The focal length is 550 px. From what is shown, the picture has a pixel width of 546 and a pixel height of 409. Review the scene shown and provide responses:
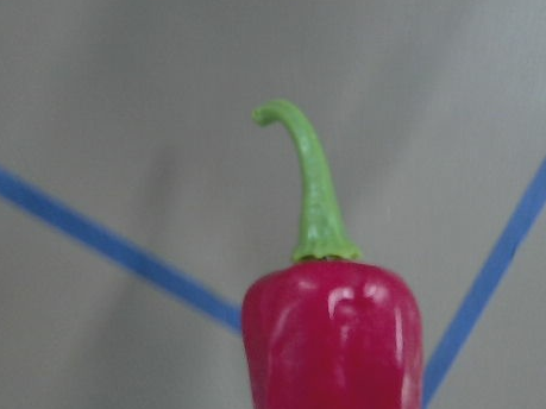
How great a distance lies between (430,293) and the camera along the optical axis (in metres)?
0.219

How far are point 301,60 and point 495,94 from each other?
7.7cm

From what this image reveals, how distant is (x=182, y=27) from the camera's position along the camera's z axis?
21.1cm

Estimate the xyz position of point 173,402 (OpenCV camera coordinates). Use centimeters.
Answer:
(-4.0, 8.0, 22.4)

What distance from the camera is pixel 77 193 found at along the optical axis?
0.216 m

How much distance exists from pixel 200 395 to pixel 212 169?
0.092 m

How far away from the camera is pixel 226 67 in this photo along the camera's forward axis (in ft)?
0.696

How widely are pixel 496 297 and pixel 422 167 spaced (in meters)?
0.062

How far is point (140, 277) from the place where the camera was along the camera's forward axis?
0.719 feet

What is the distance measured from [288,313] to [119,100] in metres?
0.127

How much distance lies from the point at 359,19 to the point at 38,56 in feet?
0.397

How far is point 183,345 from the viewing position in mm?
222

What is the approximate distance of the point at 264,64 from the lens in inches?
8.34

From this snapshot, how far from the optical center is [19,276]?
21.9cm

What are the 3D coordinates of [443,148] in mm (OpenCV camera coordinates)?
(67, -22, 214)

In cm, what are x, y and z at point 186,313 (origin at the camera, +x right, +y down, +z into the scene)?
(-3.4, 4.3, 22.0)

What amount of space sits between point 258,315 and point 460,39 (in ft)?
0.468

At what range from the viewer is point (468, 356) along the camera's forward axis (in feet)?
0.728
